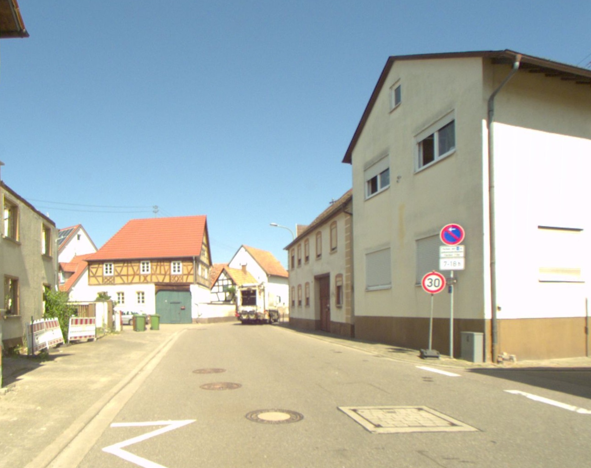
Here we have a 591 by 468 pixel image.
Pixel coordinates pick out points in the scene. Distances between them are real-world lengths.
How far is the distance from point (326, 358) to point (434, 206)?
5.76 metres

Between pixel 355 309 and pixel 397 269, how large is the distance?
3.68 m

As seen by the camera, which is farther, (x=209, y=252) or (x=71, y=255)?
(x=71, y=255)

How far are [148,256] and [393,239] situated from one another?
28401mm

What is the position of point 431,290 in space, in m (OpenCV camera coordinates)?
(3.62, 1.67, 12.80)

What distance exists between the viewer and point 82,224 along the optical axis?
5023 cm

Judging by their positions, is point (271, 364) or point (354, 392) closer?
point (354, 392)

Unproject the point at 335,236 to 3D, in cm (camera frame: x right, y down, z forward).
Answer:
(177, 23, 2267)

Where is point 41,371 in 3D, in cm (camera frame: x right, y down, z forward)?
(-646, 339, 918)

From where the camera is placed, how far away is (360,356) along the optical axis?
541 inches

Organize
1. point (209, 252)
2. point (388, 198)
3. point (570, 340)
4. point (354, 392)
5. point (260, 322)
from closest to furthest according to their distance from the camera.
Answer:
point (354, 392), point (570, 340), point (388, 198), point (260, 322), point (209, 252)

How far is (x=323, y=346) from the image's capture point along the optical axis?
17.0 m

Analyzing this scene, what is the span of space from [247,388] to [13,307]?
9745mm

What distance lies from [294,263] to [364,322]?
1462cm

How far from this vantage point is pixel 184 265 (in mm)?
39092

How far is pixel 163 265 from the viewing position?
39.0 metres

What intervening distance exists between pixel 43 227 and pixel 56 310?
11.5ft

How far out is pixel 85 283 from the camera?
44.9 m

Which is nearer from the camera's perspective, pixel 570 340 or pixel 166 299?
pixel 570 340

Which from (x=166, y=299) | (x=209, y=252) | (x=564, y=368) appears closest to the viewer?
(x=564, y=368)

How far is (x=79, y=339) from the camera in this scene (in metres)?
15.5

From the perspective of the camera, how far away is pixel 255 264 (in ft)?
173

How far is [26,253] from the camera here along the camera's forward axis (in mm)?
13667
